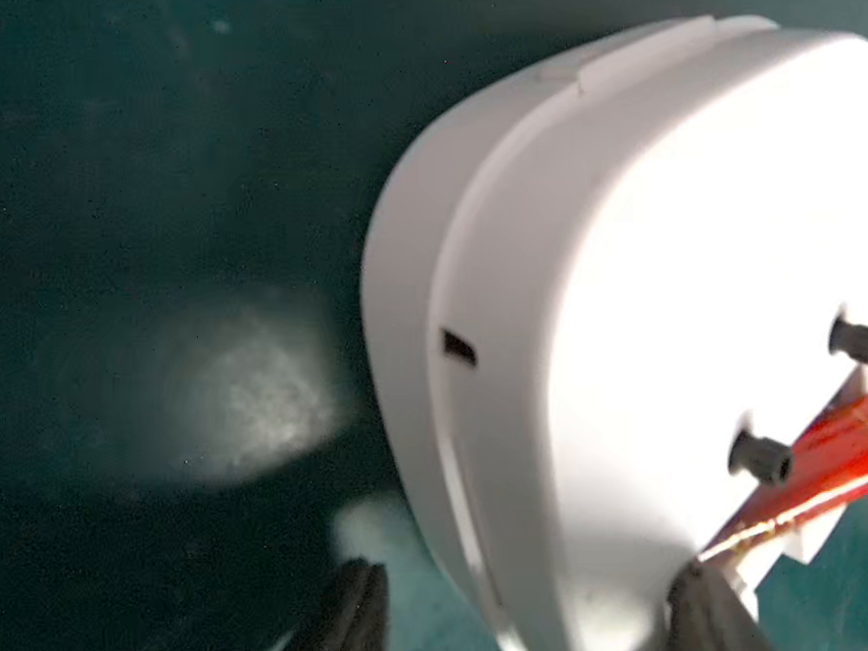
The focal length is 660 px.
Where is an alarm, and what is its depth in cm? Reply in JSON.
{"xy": [637, 318], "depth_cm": 7.5}
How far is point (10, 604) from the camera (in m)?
0.071
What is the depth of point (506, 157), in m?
0.080
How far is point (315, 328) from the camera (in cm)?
8.8
